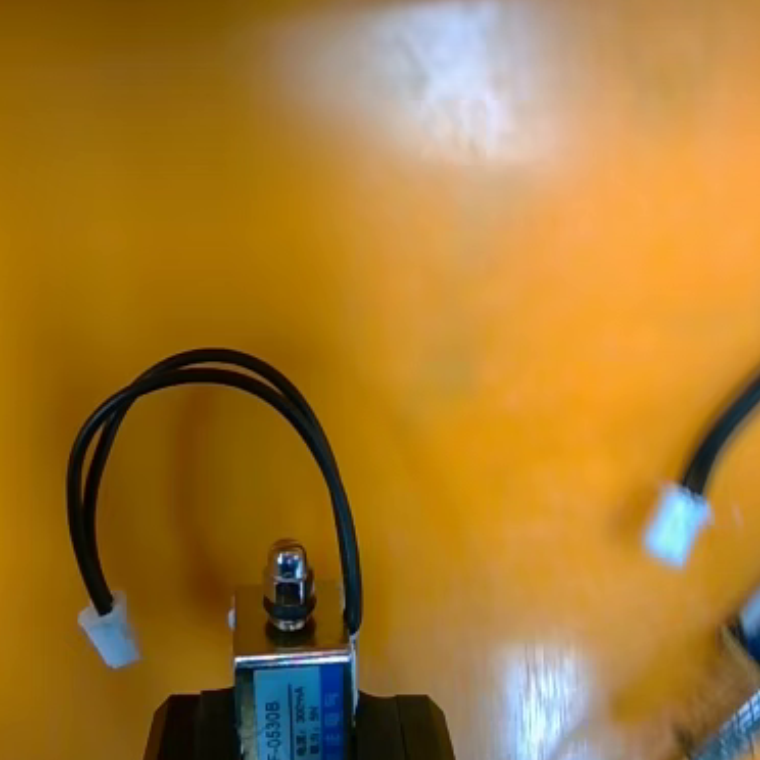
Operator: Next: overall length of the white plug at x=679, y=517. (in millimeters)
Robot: 10 mm
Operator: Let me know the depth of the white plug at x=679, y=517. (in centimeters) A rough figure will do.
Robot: 11 cm
